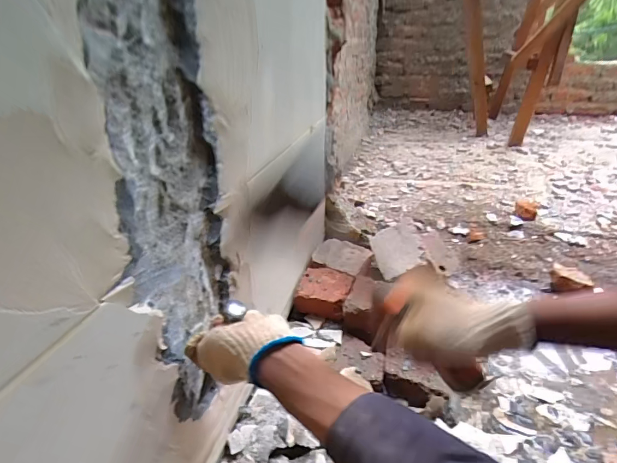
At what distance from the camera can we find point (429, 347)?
325mm

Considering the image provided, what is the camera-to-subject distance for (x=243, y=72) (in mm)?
455

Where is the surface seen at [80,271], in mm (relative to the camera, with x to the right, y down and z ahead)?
(-154, 27, 258)

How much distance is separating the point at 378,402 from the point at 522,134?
1941mm

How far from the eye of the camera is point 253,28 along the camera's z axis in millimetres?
463

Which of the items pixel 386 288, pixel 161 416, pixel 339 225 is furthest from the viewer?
pixel 339 225

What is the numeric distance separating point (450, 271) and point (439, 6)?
2037 millimetres

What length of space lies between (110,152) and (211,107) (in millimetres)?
149

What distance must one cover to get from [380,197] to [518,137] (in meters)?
0.983

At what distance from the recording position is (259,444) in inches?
21.00

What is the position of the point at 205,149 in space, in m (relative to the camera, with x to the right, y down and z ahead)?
(-0.112, -0.089, 0.415)

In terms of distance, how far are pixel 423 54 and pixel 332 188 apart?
6.349 feet

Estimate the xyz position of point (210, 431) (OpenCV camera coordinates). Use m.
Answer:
(-0.121, 0.247, 0.471)

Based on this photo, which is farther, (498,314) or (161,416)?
(161,416)

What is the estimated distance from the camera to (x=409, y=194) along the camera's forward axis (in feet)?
4.416

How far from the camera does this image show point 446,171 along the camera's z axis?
156.7cm

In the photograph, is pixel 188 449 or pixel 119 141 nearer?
pixel 119 141

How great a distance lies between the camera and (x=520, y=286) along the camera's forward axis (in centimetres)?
91.0

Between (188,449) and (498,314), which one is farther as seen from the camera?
(188,449)

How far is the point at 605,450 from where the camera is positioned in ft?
1.821

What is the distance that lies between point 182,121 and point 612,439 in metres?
0.751

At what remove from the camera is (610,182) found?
1370 millimetres

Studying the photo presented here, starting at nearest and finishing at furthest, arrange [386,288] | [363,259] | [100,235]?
[100,235]
[386,288]
[363,259]
